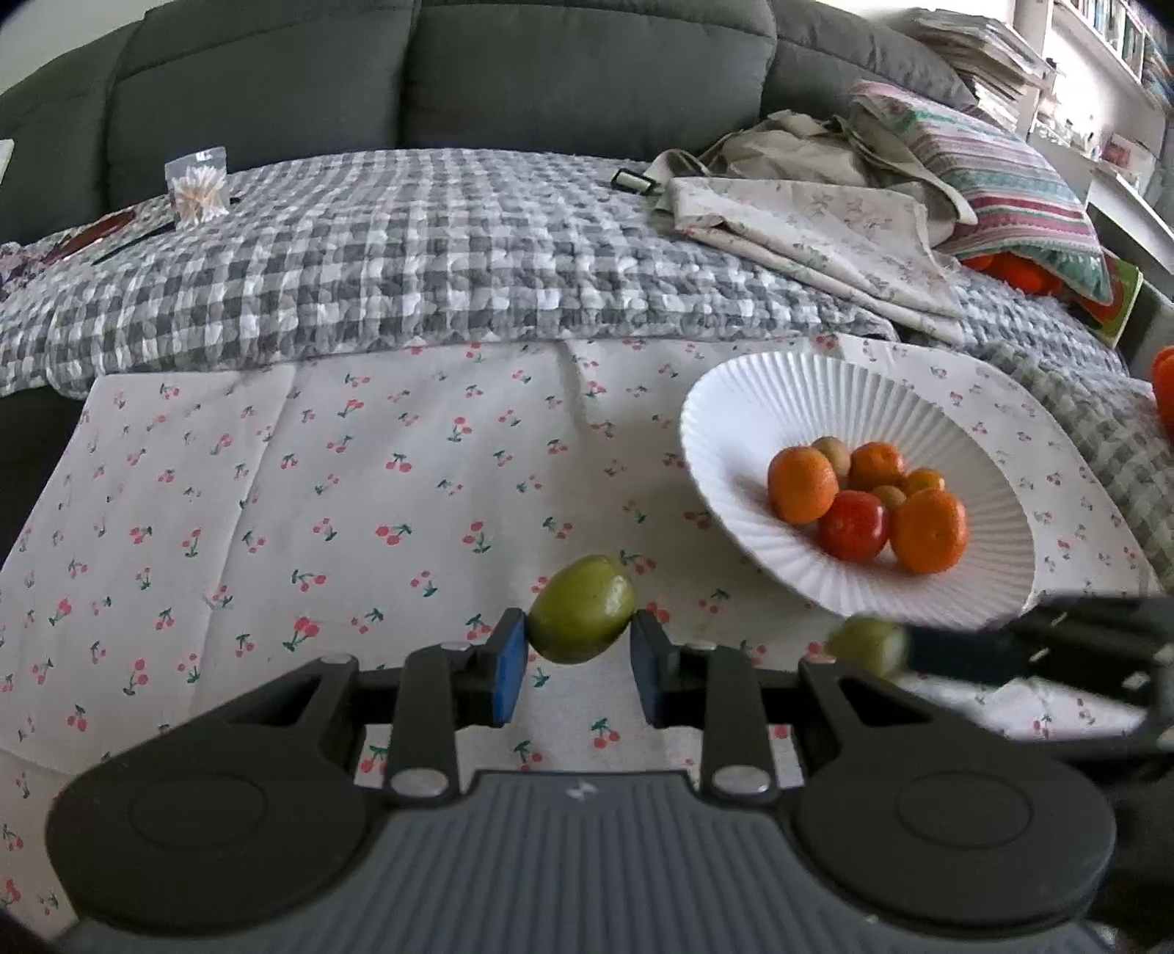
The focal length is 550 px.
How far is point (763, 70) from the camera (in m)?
0.675
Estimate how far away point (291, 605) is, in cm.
21.6
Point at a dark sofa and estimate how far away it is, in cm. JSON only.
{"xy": [439, 74], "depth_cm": 63.6}
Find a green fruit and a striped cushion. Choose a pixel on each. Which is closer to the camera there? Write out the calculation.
Green fruit: pixel (582, 618), depth: about 13.9 cm
Striped cushion: pixel (976, 169), depth: about 47.1 cm
Depths: 13.9 < 47.1
Closer to the camera: green fruit
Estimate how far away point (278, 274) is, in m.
0.333
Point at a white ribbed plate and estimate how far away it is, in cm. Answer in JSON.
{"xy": [771, 396], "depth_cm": 30.7}
